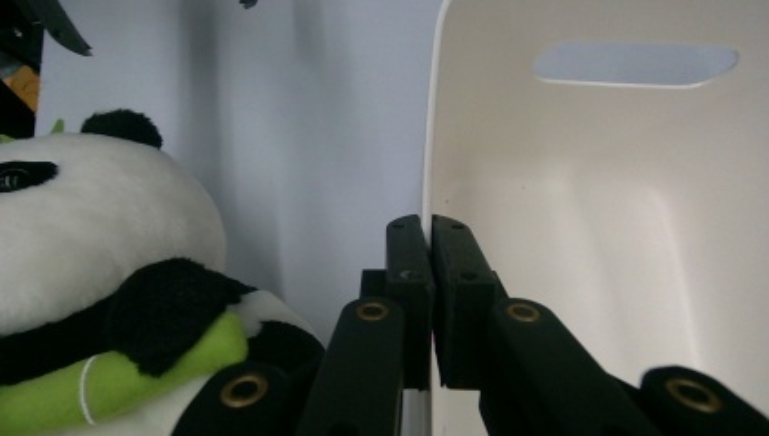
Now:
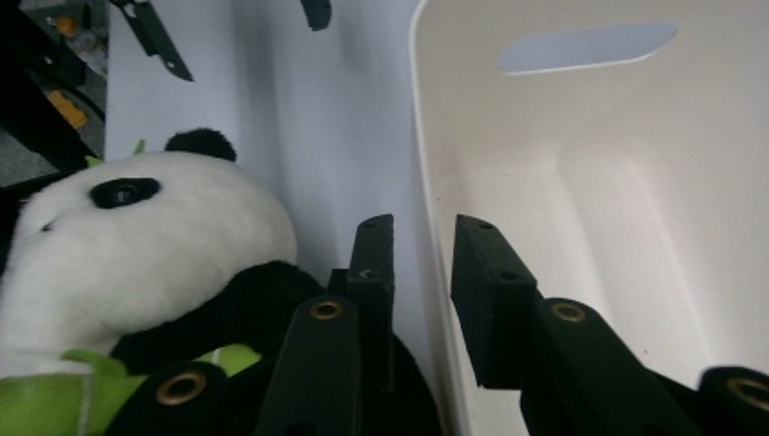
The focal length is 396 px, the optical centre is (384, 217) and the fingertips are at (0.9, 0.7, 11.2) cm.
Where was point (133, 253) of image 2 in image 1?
[5, 245]
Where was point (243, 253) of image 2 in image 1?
[148, 248]
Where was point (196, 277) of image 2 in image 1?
[86, 273]
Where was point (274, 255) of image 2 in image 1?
[185, 251]
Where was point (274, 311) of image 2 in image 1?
[158, 315]
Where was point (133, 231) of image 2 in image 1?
[10, 220]
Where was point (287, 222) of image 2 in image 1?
[215, 217]
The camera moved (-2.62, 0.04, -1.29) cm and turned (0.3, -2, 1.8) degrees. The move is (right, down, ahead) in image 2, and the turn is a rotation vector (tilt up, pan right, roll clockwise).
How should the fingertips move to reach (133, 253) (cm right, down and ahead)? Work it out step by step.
Match in image 1: (5, 245)
Lens distortion: small
Without the rotation = (5, 245) rotated by (-0.3, 2, -1.8) degrees = (32, 257)
Disparity in x = 32 - 133 = -101 px
Pixels from centre = 32 - 384 = -352 px
Depth = (focal length × move right - pixels from centre × move ahead) / disparity = (396 × (-2.62) - (-352) × (-1.29)) / (-101) = (-1037.52 - 454.08) / (-101) = -1491.6 / (-101) = 14.8 cm
Right of the camera = (x - centre x) × depth / focal length = (133 - 384) × 14.8 / 396 = -9.4 cm
Down from the camera = (y - centre y) × depth / focal length = (253 - 217) × 14.8 / 396 = 1.3 cm
Offset = (right, down, depth) - fingertips = (-9.4, 1.3, 14.8) - (0.9, 0.7, 11.2) = (-10.3, 0.6, 3.6) cm
Is that point where the fingertips would close? no
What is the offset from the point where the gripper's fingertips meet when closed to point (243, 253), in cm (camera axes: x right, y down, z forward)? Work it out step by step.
Match in image 1: (148, 248)
Lens distortion: small
Without the rotation = (148, 248) rotated by (-0.3, 2, -1.8) degrees = (167, 256)
Disparity in x = 167 - 243 = -76 px
Pixels from centre = 167 - 384 = -217 px
Depth = (focal length × move right - pixels from centre × move ahead) / disparity = (396 × (-2.62) - (-217) × (-1.29)) / (-76) = (-1037.52 - 279.93) / (-76) = -1317.45 / (-76) = 17.3 cm
Right of the camera = (x - centre x) × depth / focal length = (243 - 384) × 17.3 / 396 = -6.2 cm
Down from the camera = (y - centre y) × depth / focal length = (253 - 217) × 17.3 / 396 = 1.6 cm
Offset = (right, down, depth) - fingertips = (-6.2, 1.6, 17.3) - (0.9, 0.7, 11.2) = (-7.1, 0.9, 6.1) cm
Is that point where the fingertips would close? no
